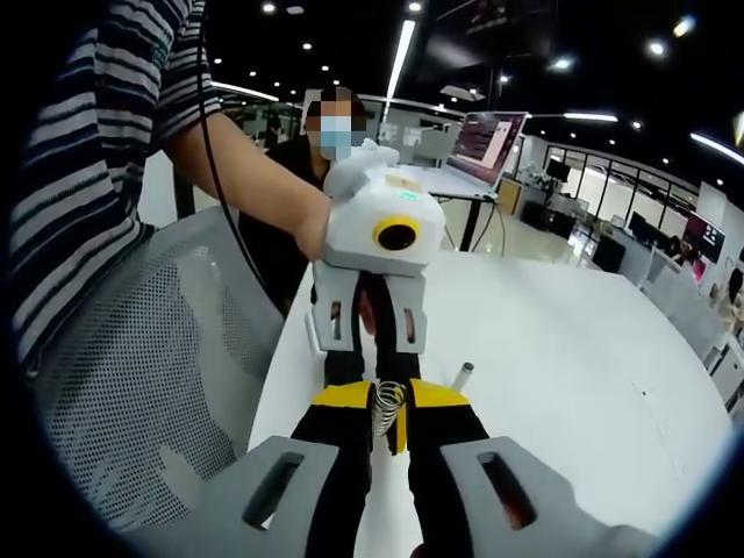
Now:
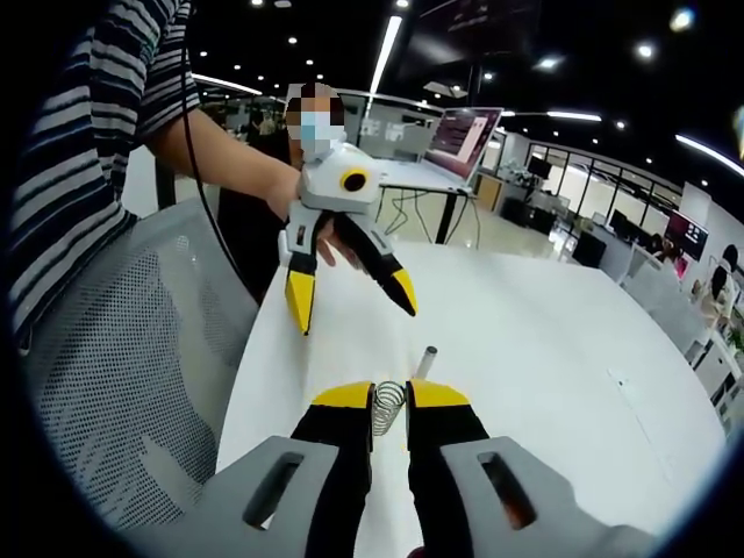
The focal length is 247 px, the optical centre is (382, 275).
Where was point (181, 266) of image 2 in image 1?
[202, 276]
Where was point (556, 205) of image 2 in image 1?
[575, 208]
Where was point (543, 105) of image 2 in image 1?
[560, 106]
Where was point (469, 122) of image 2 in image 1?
[492, 127]
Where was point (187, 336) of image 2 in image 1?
[208, 347]
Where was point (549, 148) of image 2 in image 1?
[566, 150]
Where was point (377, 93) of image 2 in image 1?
[393, 98]
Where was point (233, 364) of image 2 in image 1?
[255, 375]
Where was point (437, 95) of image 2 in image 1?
[454, 99]
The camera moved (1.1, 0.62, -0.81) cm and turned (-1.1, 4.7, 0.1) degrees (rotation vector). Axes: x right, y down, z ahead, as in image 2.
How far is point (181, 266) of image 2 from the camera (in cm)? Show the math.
In image 1: (202, 276)
Lens distortion: too large to triangulate
Depth by eye ≈ 19.5 cm
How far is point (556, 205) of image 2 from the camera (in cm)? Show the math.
In image 1: (575, 208)
Lens distortion: too large to triangulate
Depth by eye ≈ 435.4 cm
